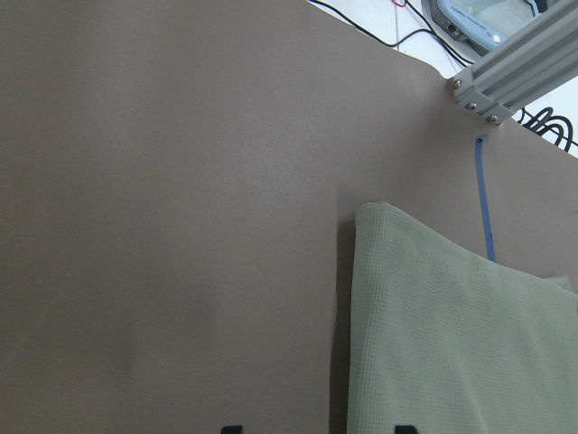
The depth gap between the spot at pixel x=163, y=248 and the farther spot at pixel x=495, y=240 is 15.4cm.
The depth gap between the spot at pixel x=204, y=371 and the farther spot at pixel x=381, y=136 is 13.4cm.
The depth gap between the spot at pixel x=56, y=14 and the farther spot at pixel x=511, y=110 is 18.0cm.
The straight-line distance between the spot at pixel x=163, y=248 and the spot at pixel x=204, y=371 is 6.6cm.
The vector from the spot at pixel x=56, y=14 to the spot at pixel x=381, y=136 has a length of 23.9cm.
The z-distance from the camera to the spot at pixel x=440, y=91 is 41.0cm.
